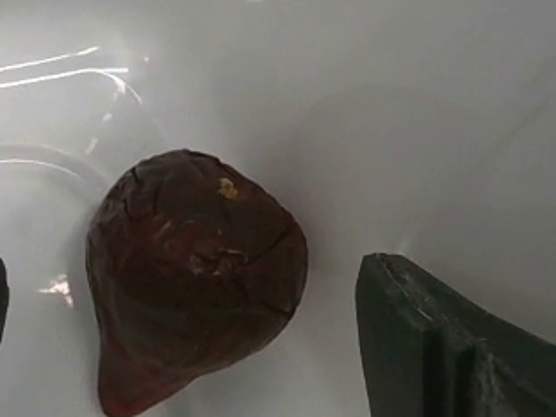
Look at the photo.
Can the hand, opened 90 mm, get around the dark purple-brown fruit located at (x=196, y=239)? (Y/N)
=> Y
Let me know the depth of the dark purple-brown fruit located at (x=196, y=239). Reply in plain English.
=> That's 160 mm.
